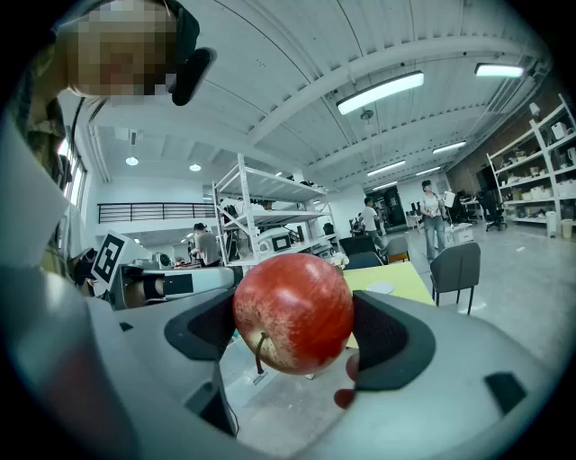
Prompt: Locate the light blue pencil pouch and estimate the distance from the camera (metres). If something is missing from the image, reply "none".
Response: none

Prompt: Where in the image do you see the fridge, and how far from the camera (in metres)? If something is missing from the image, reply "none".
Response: none

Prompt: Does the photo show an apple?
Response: Yes.

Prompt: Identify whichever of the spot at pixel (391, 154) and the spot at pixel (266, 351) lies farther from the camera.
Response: The spot at pixel (391, 154).

